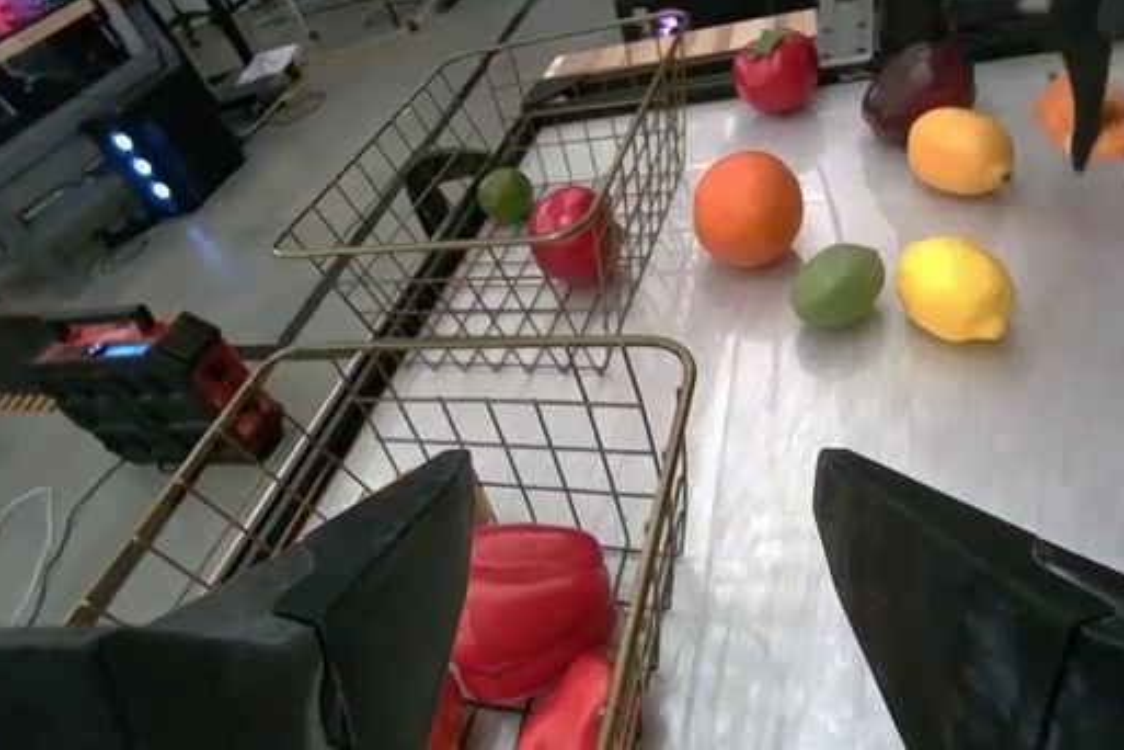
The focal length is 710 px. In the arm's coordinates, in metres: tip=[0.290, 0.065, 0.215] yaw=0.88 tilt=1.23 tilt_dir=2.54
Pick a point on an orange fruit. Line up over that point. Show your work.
Orange fruit: at (750, 205)
Spot straight below the gripper: below the picture
Gap right in the picture ≈ 0.061 m
Gap up in the picture ≈ 0.332 m
Picture right, in the arm's axes = (cos(yaw), sin(yaw)) = (cos(0.88), sin(0.88)) = (0.637, 0.771)
Picture up, in the arm's axes = (-sin(yaw), cos(yaw)) = (-0.771, 0.637)
Move = gap right · picture right + gap up · picture up = 0.061 · (0.637, 0.771) + 0.332 · (-0.771, 0.637) = (-0.217, 0.259) m
New position = tip + move = (0.290, 0.065) + (-0.217, 0.259) = (0.073, 0.324) m
Distance to move = √((-0.217)² + 0.259²) = 0.338 m
Lined up already (within 0.02 m)? 0.338 ≥ 0.02, so no
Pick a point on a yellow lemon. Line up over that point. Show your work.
Yellow lemon: at (958, 139)
Spot straight below the gripper: below the picture
Gap right in the picture ≈ 0.199 m
Gap up in the picture ≈ 0.365 m
Picture right, in the arm's axes = (cos(yaw), sin(yaw)) = (cos(0.88), sin(0.88)) = (0.637, 0.771)
Picture up, in the arm's axes = (-sin(yaw), cos(yaw)) = (-0.771, 0.637)
Move = gap right · picture right + gap up · picture up = 0.199 · (0.637, 0.771) + 0.365 · (-0.771, 0.637) = (-0.155, 0.386) m
New position = tip + move = (0.290, 0.065) + (-0.155, 0.386) = (0.135, 0.451) m
Distance to move = √((-0.155)² + 0.386²) = 0.416 m
Lined up already (within 0.02 m)? 0.416 ≥ 0.02, so no
